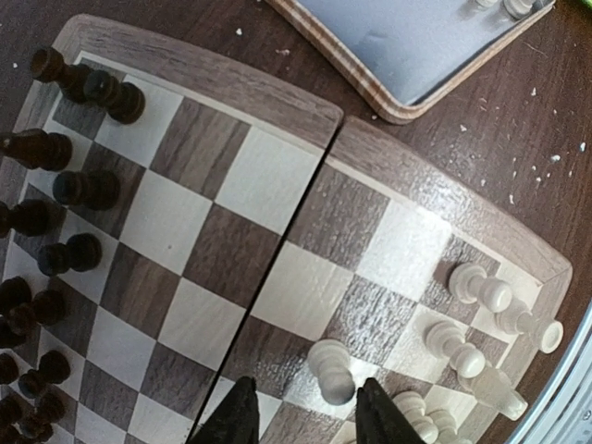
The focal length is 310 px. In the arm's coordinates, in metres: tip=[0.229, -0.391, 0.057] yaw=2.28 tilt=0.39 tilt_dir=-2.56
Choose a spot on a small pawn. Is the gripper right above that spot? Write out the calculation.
Small pawn: at (327, 360)
Where the gripper would land: (305, 366)
Offset right in the picture ~ 0.008 m
Offset up in the picture ~ 0.005 m
Picture right, in the arm's axes = (cos(yaw), sin(yaw)) = (cos(2.28), sin(2.28)) = (-0.651, 0.759)
Picture up, in the arm's axes = (-sin(yaw), cos(yaw)) = (-0.759, -0.651)
Move = offset right * picture right + offset up * picture up = 0.008 * (-0.651, 0.759) + 0.005 * (-0.759, -0.651) = (-0.009, 0.003) m
Target = tip + move = (0.229, -0.391) + (-0.009, 0.003) = (0.220, -0.388) m
Distance to move = sqrt((-0.009)**2 + 0.003**2) = 0.009 m
Lined up (within 0.02 m)? 0.009 < 0.02, so yes
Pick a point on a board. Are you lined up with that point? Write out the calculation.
Board: at (253, 245)
Where the gripper would land: (305, 366)
Offset right in the picture ~ -0.019 m
Offset up in the picture ~ 0.048 m
Picture right, in the arm's axes = (cos(yaw), sin(yaw)) = (cos(2.28), sin(2.28)) = (-0.651, 0.759)
Picture up, in the arm's axes = (-sin(yaw), cos(yaw)) = (-0.759, -0.651)
Move = offset right * picture right + offset up * picture up = -0.019 * (-0.651, 0.759) + 0.048 * (-0.759, -0.651) = (-0.024, -0.046) m
Target = tip + move = (0.229, -0.391) + (-0.024, -0.046) = (0.205, -0.437) m
Distance to move = sqrt((-0.024)**2 + (-0.046)**2) = 0.052 m
Lined up (within 0.02 m)? 0.052 >= 0.02, so no
